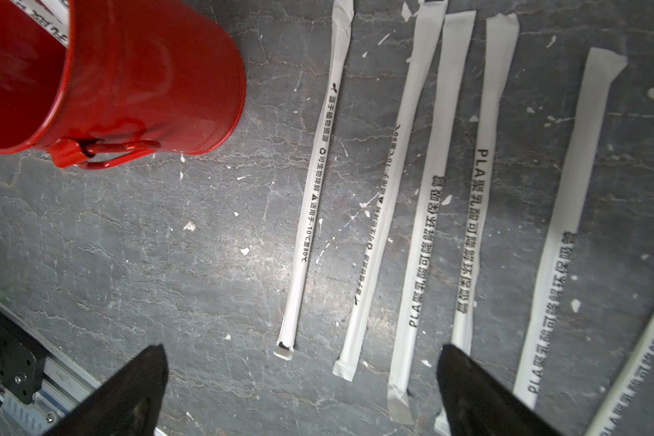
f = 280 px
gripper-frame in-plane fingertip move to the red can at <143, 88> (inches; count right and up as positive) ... [-3, 3]
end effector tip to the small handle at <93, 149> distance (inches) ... 5
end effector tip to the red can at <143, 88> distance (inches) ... 5
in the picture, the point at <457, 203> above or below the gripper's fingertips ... above
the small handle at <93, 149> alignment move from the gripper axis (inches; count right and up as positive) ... [-4, 2]
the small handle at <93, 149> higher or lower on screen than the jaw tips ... higher
